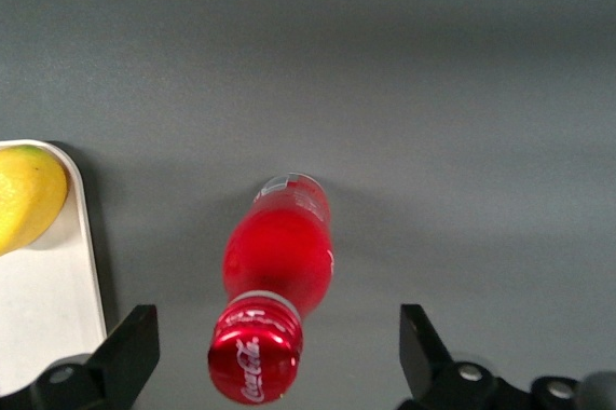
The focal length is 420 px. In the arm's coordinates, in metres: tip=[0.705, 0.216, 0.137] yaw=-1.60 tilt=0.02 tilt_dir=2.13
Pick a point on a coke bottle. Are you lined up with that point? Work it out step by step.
Coke bottle: pixel (277, 258)
Where the gripper would land: (274, 312)
Error right in the image ≈ 0.001 m
Error up in the image ≈ 0.016 m
Image right, in the arm's axes = (cos(yaw), sin(yaw)) = (cos(-1.60), sin(-1.60)) = (-0.029, -1.000)
Image up, in the arm's axes = (-sin(yaw), cos(yaw)) = (1.000, -0.029)
Move = error right * image right + error up * image up = 0.001 * (-0.029, -1.000) + 0.016 * (1.000, -0.029) = (0.016, -0.001) m
New position = tip + move = (0.705, 0.216) + (0.016, -0.001) = (0.721, 0.215) m
Distance to move = sqrt(0.016^2 + (-0.001)^2) = 0.016 m
Lined up (within 0.02 m)? 0.016 < 0.02, so yes
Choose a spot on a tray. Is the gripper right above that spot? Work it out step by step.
Tray: pixel (26, 306)
Where the gripper would land: (274, 312)
Error right in the image ≈ -0.202 m
Error up in the image ≈ -0.068 m
Image right, in the arm's axes = (cos(yaw), sin(yaw)) = (cos(-1.60), sin(-1.60)) = (-0.029, -1.000)
Image up, in the arm's axes = (-sin(yaw), cos(yaw)) = (1.000, -0.029)
Move = error right * image right + error up * image up = -0.202 * (-0.029, -1.000) + (-0.068) * (1.000, -0.029) = (-0.062, 0.204) m
New position = tip + move = (0.705, 0.216) + (-0.062, 0.204) = (0.643, 0.420) m
Distance to move = sqrt((-0.062)^2 + 0.204^2) = 0.213 m
Lined up (within 0.02 m)? 0.213 >= 0.02, so no
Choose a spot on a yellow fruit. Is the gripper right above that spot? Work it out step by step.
Yellow fruit: pixel (11, 196)
Where the gripper would land: (274, 312)
Error right in the image ≈ -0.165 m
Error up in the image ≈ 0.027 m
Image right, in the arm's axes = (cos(yaw), sin(yaw)) = (cos(-1.60), sin(-1.60)) = (-0.029, -1.000)
Image up, in the arm's axes = (-sin(yaw), cos(yaw)) = (1.000, -0.029)
Move = error right * image right + error up * image up = -0.165 * (-0.029, -1.000) + 0.027 * (1.000, -0.029) = (0.032, 0.164) m
New position = tip + move = (0.705, 0.216) + (0.032, 0.164) = (0.737, 0.380) m
Distance to move = sqrt(0.032^2 + 0.164^2) = 0.167 m
Lined up (within 0.02 m)? 0.167 >= 0.02, so no
